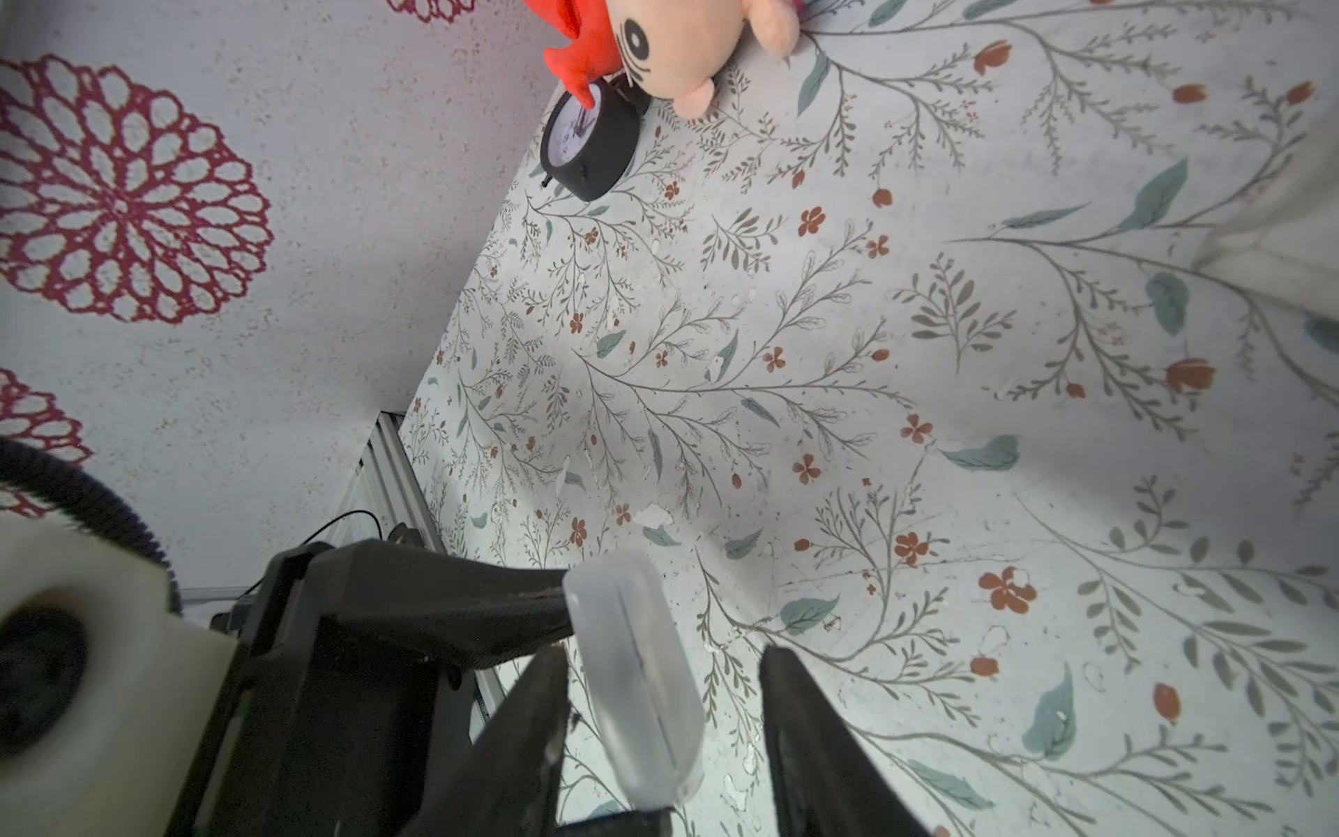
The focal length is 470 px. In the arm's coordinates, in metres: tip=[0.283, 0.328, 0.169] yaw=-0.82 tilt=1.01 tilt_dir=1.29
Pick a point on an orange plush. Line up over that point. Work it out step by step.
Orange plush: at (593, 59)
Going straight down, the gripper lands at: (702, 669)
Offset right in the image ≈ -0.145 m
Offset up in the image ≈ 0.386 m
Image right, in the arm's axes = (cos(yaw), sin(yaw)) = (cos(-0.82), sin(-0.82)) = (0.682, -0.731)
Image up, in the arm's axes = (-sin(yaw), cos(yaw)) = (0.731, 0.682)
Move = offset right · image right + offset up · image up = -0.145 · (0.682, -0.731) + 0.386 · (0.731, 0.682) = (0.183, 0.369) m
Target = tip + move = (0.283, 0.328) + (0.183, 0.369) = (0.466, 0.697) m
Length of the move = √(0.183² + 0.369²) = 0.412 m
Already lined up (within 0.02 m)? 0.412 ≥ 0.02, so no
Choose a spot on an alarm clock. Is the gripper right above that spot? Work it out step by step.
Alarm clock: at (588, 144)
Going straight down, the gripper lands at: (702, 669)
Offset right in the image ≈ -0.166 m
Offset up in the image ≈ 0.333 m
Image right, in the arm's axes = (cos(yaw), sin(yaw)) = (cos(-0.82), sin(-0.82)) = (0.682, -0.731)
Image up, in the arm's axes = (-sin(yaw), cos(yaw)) = (0.731, 0.682)
Move = offset right · image right + offset up · image up = -0.166 · (0.682, -0.731) + 0.333 · (0.731, 0.682) = (0.130, 0.348) m
Target = tip + move = (0.283, 0.328) + (0.130, 0.348) = (0.413, 0.676) m
Length of the move = √(0.130² + 0.348²) = 0.371 m
Lined up (within 0.02 m)? 0.371 ≥ 0.02, so no
